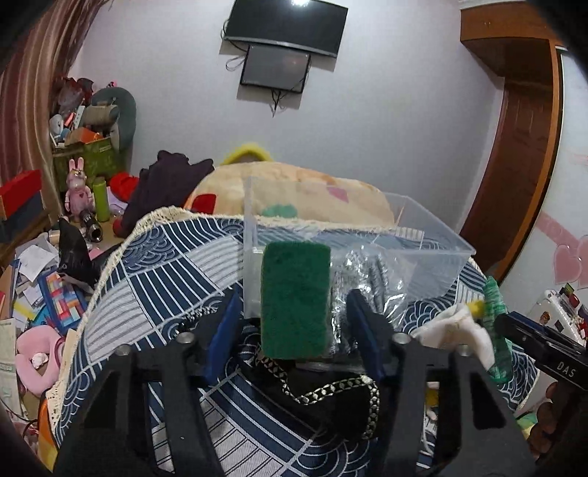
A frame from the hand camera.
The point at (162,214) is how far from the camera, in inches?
Approx. 12.3 in
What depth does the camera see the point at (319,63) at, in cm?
Approx. 115.0 cm
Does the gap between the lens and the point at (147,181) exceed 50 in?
Nope
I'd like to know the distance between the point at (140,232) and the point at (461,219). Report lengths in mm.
Approx. 2605 mm
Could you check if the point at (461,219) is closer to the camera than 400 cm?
Yep
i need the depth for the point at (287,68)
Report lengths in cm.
Approx. 109.8 cm
